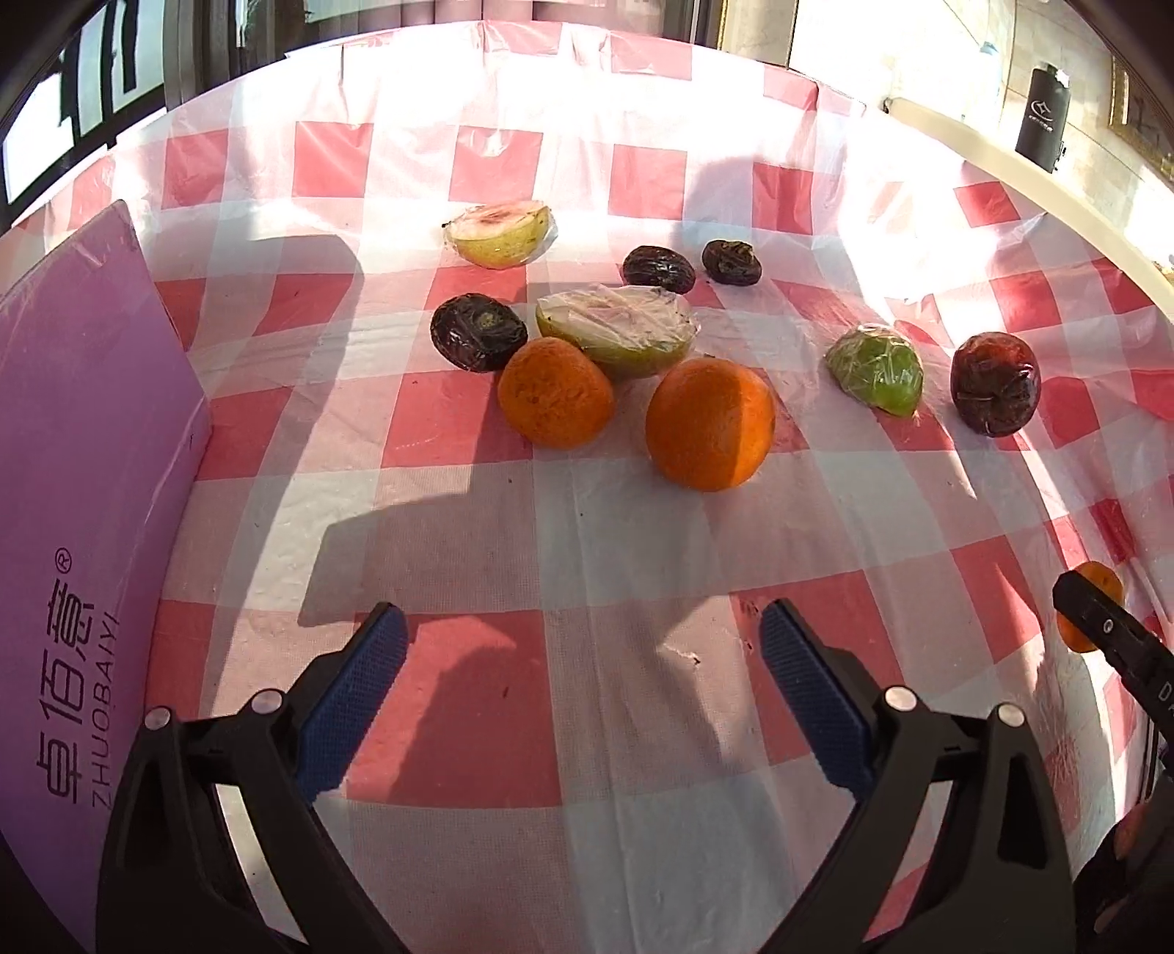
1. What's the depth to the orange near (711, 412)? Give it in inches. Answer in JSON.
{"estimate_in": 5.1}
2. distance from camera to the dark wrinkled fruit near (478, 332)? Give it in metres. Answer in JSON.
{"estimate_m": 0.174}
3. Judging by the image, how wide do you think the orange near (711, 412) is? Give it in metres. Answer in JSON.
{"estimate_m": 0.041}
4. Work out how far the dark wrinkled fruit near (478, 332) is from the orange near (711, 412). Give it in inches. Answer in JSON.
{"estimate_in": 4.0}
